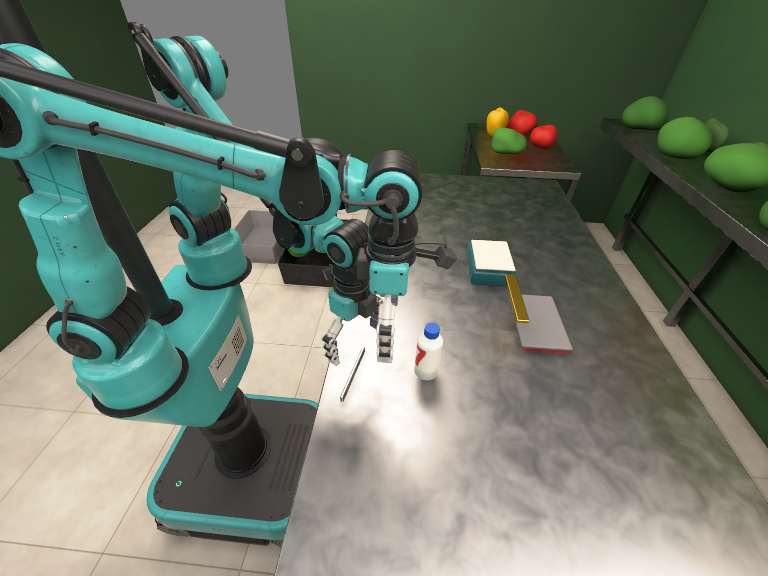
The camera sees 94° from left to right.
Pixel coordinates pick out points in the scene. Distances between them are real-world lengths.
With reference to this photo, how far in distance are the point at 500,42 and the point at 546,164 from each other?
934mm

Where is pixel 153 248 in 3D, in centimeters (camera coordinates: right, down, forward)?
(-172.8, -29.6, 269.8)

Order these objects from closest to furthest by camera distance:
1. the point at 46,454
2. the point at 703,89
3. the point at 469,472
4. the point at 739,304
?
the point at 469,472 < the point at 46,454 < the point at 739,304 < the point at 703,89

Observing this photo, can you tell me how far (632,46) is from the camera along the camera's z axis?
7.503ft

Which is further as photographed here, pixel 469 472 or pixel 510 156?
pixel 510 156

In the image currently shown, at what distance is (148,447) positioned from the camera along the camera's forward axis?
155.8 cm

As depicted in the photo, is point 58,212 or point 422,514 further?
point 422,514

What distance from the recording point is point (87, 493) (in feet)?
4.65

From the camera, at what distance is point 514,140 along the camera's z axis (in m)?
2.05

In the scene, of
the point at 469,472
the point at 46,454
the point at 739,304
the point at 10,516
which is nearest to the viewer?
the point at 469,472

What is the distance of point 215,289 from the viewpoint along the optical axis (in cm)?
93.2

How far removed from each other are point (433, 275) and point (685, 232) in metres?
1.97

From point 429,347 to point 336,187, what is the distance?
45.3 centimetres

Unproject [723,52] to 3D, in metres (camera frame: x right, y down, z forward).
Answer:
(1.869, -1.296, 1.981)

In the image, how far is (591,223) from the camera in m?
3.08

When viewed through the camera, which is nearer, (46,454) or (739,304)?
(46,454)

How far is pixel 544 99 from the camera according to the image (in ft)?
8.28

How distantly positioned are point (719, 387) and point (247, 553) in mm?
2309

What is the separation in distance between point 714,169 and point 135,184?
3.56m

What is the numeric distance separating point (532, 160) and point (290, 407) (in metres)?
1.88

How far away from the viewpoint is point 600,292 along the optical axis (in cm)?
108.2

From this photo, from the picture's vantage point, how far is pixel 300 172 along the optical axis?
36.9 centimetres

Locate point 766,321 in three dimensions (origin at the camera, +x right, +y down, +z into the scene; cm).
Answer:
(174.6, 15.3, 164.3)
